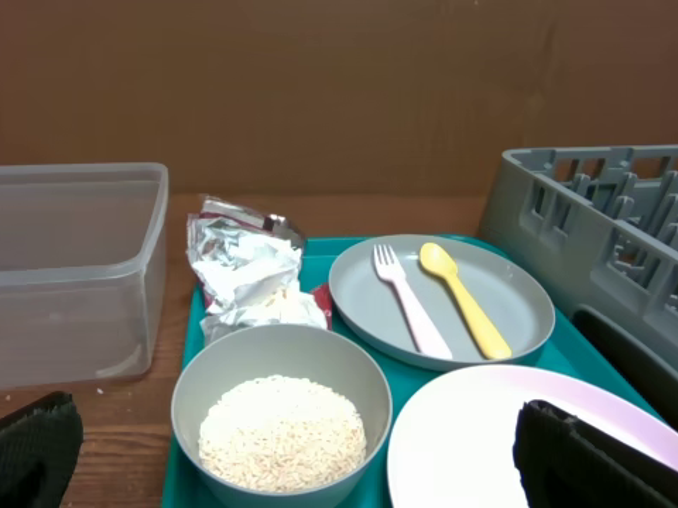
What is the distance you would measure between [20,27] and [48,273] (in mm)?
416

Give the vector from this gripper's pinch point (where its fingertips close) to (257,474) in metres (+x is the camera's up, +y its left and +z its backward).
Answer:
(-0.083, 0.034, -0.144)

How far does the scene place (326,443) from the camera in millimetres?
259

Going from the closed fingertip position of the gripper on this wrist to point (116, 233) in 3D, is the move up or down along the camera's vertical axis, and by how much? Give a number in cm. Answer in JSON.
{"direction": "up", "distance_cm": 5.3}

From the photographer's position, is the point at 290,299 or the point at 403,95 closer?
the point at 290,299

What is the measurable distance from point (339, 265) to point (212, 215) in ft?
0.402

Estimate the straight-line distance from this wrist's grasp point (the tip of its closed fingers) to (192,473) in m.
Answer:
0.190

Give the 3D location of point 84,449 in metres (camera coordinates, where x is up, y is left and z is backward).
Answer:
(-0.117, 0.152, -0.260)

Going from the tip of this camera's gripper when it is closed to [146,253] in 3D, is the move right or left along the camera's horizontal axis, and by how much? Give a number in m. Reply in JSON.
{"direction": "left", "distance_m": 0.109}

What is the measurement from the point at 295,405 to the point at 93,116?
46.9 cm

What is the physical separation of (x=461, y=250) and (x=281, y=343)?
23.9 cm

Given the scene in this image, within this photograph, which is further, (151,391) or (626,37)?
(626,37)

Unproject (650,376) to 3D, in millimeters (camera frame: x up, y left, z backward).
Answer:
(-84, -214, -332)

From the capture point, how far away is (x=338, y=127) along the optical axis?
23.16 inches

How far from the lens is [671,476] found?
6.7 centimetres

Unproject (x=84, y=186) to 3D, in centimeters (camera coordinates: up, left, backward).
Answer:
(5.9, 22.5, -38.6)

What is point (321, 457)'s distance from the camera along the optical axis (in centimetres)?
25.2

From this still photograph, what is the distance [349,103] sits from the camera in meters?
0.575

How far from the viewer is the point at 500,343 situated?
361 millimetres

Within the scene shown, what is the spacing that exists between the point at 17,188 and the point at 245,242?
0.206 meters

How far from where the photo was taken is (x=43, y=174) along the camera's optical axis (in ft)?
1.227

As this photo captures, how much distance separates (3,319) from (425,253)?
355 mm

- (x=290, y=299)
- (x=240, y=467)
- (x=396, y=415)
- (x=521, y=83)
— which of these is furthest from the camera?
(x=521, y=83)

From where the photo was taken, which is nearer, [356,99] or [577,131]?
[356,99]

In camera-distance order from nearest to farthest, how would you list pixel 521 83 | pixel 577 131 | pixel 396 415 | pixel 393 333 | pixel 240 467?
pixel 240 467 < pixel 396 415 < pixel 393 333 < pixel 521 83 < pixel 577 131

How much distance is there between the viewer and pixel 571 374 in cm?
35.4

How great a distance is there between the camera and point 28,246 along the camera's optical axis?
401 mm
